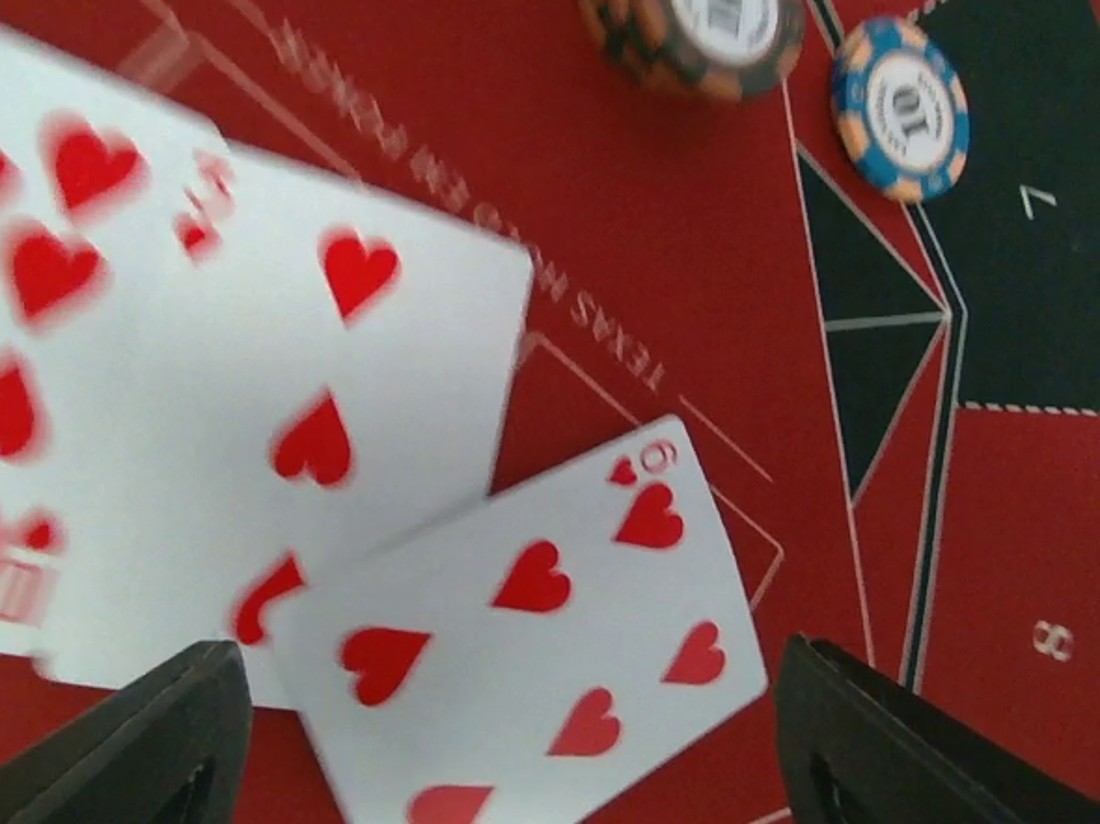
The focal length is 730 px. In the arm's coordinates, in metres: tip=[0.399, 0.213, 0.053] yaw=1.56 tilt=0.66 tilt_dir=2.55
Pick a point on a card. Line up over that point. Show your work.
Card: pixel (506, 668)
Spot straight below the gripper: (441, 640)
Gap right in the picture ≈ 0.012 m
Gap up in the picture ≈ -0.006 m
Picture right, in the arm's axes = (cos(yaw), sin(yaw)) = (cos(1.56), sin(1.56)) = (0.011, 1.000)
Picture up, in the arm's axes = (-sin(yaw), cos(yaw)) = (-1.000, 0.011)
Move = gap right · picture right + gap up · picture up = 0.012 · (0.011, 1.000) + (-0.006) · (-1.000, 0.011) = (0.006, 0.012) m
Target = tip + move = (0.399, 0.213) + (0.006, 0.012) = (0.405, 0.225) m
Length of the move = √(0.006² + 0.012²) = 0.013 m
Lined up already (within 0.02 m)? 0.013 < 0.02, so yes
